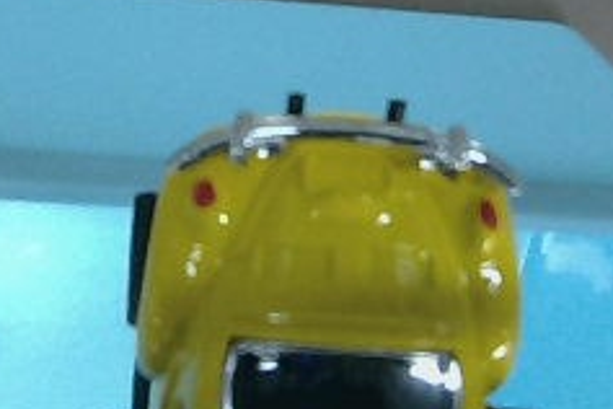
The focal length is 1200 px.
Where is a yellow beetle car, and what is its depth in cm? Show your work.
Location: (329, 304)
Opposite edges: (151, 386), (495, 386)
Size in the image = 495 - 151 = 344 px
Physical size ≈ 4.1 cm
Distance = focal length × physical size / size in the image = 1200 × 4.1 / 344 = 14.3 cm
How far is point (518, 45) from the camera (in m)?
0.283
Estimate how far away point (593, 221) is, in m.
0.209
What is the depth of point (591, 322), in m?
0.286
